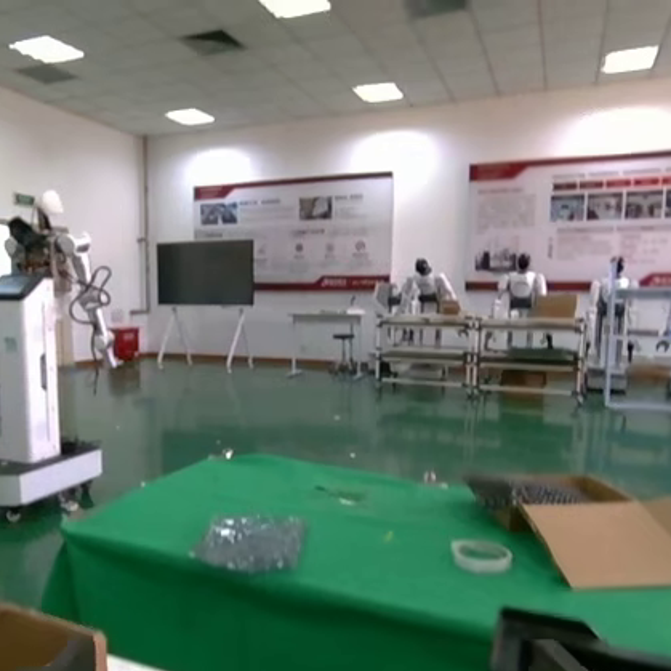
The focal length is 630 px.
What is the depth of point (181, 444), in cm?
431.6
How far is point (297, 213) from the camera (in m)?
7.33
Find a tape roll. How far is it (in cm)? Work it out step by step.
Pixel: (476, 556)
Opposite edges: (454, 556), (513, 556)
Size in pixels = 513 - 454 = 59 px
Real size: about 9.4 cm
Depth = focal length * real size / size in pixels = 630 * 9.4 / 59 = 100.4 cm
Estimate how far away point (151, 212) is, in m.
7.99
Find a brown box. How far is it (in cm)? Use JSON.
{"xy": [604, 543], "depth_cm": 99.2}
